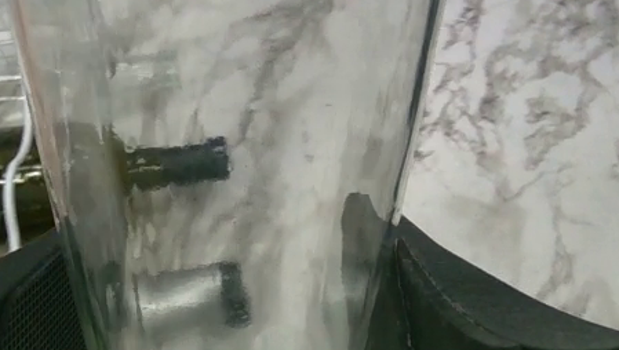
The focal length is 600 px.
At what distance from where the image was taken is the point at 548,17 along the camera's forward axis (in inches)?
20.00

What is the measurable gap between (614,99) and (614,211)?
0.097 meters

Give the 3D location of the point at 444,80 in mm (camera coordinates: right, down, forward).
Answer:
(105, -74, 473)

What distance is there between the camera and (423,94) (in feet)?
1.513

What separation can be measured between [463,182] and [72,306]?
358 mm

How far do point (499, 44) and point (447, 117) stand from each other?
90 mm

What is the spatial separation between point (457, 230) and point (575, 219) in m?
0.080

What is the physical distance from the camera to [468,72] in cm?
47.7

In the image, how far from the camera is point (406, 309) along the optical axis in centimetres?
9.2

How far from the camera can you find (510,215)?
414mm

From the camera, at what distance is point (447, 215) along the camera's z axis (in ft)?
1.357

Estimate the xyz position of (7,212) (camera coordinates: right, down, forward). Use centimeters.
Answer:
(-17.3, 2.2, 33.0)

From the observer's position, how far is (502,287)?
9.3 cm

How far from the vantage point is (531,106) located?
1.511ft

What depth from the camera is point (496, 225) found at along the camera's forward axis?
1.346ft

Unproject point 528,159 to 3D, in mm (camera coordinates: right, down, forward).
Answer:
(155, -12, 437)
